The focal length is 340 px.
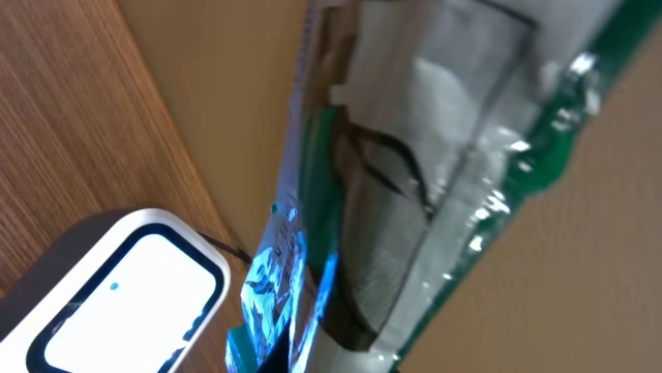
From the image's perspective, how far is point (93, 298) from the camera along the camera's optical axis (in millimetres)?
160

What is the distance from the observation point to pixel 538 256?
23.9 centimetres

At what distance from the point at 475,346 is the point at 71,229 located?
13.03 inches

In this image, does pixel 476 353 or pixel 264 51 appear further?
pixel 476 353

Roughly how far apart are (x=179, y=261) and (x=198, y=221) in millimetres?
128

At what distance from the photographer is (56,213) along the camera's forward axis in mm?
216

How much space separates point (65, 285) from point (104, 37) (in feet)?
0.658

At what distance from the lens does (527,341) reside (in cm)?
27.7

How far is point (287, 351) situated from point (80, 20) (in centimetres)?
29.5

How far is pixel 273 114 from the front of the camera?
276 mm

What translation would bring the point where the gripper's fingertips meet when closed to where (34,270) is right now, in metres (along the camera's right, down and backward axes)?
(-0.169, 0.014, -0.096)

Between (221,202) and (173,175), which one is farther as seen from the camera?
(221,202)

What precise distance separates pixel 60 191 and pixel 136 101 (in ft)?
0.310

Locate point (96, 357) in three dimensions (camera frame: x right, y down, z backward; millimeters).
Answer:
(-115, 86, -165)

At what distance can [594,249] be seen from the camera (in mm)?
222

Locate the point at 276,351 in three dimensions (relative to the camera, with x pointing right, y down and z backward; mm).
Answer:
(-9, 31, -62)

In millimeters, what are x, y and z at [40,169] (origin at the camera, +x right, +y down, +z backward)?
(-183, -10, -212)

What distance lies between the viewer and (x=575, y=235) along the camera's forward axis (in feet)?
0.730

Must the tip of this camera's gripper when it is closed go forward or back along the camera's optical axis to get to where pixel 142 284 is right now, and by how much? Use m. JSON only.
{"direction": "forward", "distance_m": 0.082}

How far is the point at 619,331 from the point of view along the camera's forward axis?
9.46 inches

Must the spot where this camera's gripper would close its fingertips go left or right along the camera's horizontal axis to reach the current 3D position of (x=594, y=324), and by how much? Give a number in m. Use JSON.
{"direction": "right", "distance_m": 0.198}

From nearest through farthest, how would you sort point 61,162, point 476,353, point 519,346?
1. point 61,162
2. point 519,346
3. point 476,353

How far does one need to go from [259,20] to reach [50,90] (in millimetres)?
149

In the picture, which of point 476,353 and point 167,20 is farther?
point 476,353

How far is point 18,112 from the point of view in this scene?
0.674 ft

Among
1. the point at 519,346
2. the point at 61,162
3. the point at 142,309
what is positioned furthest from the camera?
the point at 519,346

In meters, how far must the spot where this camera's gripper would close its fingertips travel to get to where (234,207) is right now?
0.258
